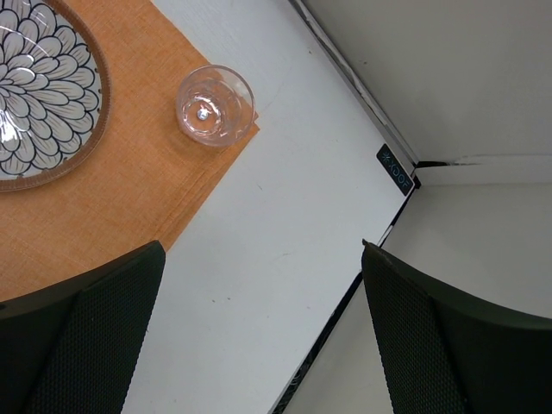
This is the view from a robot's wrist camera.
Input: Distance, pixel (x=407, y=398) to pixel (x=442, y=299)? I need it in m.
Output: Approx. 0.035 m
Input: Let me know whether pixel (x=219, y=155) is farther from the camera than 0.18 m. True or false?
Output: True
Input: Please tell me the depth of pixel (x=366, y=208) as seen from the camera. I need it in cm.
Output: Approx. 59.8 cm
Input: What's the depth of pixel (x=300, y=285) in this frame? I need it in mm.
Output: Approx. 538 mm
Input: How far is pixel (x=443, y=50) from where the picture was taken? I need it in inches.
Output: Approx. 18.0 in
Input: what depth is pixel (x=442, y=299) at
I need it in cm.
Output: Approx. 8.5 cm
